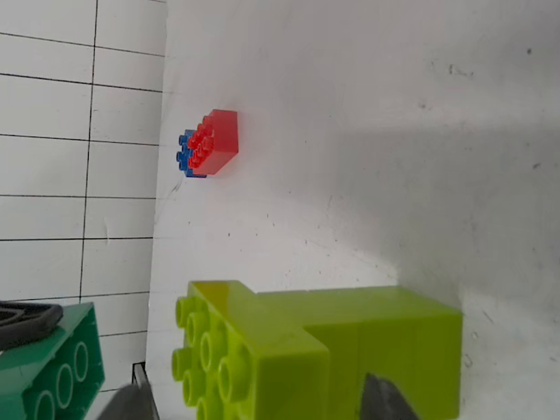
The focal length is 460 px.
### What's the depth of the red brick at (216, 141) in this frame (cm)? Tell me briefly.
Depth: 33.7 cm.

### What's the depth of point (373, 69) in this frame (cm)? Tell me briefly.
Depth: 19.2 cm.

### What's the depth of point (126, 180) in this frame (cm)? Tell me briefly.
Depth: 70.3 cm.

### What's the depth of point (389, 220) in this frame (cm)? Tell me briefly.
Depth: 18.4 cm.

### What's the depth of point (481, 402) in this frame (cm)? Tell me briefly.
Depth: 14.8 cm.

